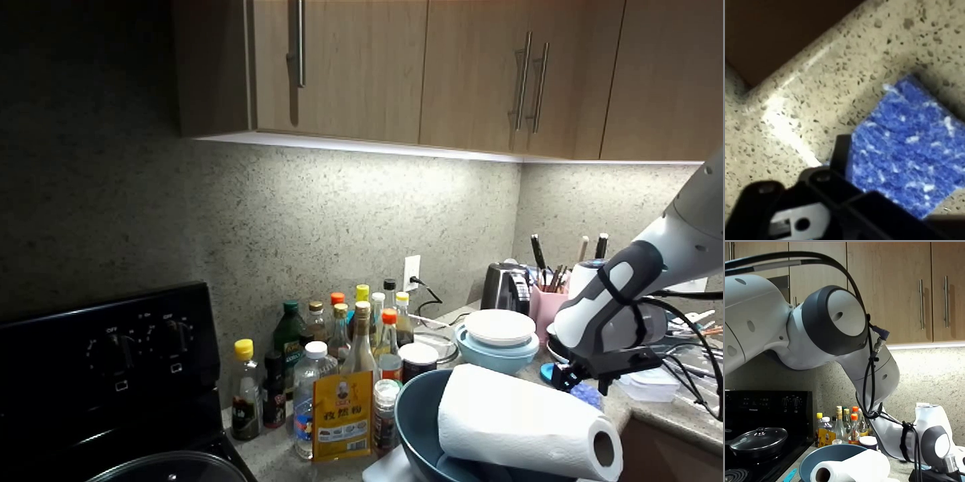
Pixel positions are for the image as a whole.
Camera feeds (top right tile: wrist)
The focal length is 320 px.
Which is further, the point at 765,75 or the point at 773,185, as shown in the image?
the point at 765,75

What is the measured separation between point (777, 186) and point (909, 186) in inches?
3.86

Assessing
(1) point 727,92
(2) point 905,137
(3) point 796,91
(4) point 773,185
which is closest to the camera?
(4) point 773,185

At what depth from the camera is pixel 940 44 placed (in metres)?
0.17

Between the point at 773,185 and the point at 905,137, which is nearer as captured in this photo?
the point at 773,185

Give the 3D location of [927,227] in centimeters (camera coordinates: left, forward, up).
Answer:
(-2.2, 8.2, -2.8)

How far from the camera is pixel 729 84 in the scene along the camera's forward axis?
227 millimetres

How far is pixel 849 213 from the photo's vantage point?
0.301 feet

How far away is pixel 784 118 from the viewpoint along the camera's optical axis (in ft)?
0.71

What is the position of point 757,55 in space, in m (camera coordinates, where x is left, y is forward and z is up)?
(0.077, 0.292, 0.057)

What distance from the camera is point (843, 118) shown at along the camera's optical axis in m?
0.20

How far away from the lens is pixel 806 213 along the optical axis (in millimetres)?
115

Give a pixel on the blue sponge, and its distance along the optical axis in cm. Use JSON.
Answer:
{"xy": [914, 145], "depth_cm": 17.6}

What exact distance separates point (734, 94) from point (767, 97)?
0.092 feet

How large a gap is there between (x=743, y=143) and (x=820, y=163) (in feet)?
0.19

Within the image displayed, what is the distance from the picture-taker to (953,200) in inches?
8.25

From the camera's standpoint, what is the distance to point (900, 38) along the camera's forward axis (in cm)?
17.0

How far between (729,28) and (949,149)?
0.22 m
